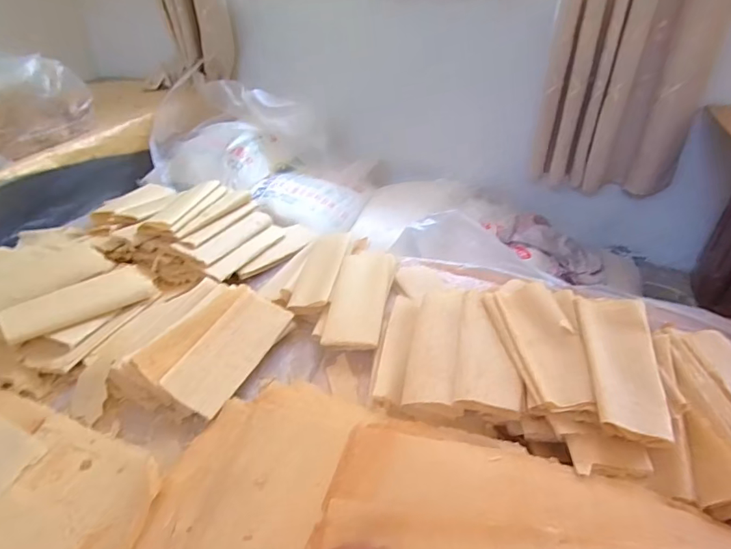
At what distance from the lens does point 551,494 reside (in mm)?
583

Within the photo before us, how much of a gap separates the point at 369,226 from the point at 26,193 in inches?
43.60

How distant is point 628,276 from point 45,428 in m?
1.867

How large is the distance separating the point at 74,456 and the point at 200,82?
5.666 feet

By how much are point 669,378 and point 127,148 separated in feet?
6.017

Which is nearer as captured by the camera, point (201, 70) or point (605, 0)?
point (605, 0)

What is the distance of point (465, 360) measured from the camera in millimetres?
744

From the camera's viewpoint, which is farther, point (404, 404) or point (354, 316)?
point (354, 316)

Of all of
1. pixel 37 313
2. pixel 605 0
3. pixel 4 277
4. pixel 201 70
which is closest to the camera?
pixel 37 313

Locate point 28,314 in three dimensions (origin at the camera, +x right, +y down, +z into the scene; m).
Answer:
(-0.631, 0.075, 0.862)

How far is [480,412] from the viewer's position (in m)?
0.692

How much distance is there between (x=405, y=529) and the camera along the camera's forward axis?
56.8 centimetres

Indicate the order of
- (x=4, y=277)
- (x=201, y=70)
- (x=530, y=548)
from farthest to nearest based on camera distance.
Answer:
(x=201, y=70), (x=4, y=277), (x=530, y=548)

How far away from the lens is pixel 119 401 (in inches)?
31.53

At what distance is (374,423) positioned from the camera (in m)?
0.693

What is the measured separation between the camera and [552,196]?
2192 mm

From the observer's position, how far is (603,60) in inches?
59.87

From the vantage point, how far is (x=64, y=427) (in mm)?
759

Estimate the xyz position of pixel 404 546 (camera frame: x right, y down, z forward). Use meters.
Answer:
(0.047, 0.330, 0.556)

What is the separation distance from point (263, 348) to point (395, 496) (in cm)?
38.3

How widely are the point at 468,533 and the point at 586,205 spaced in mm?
1964

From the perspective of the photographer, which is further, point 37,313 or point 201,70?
point 201,70

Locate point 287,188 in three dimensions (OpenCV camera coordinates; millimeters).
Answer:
(-289, -317, 1692)
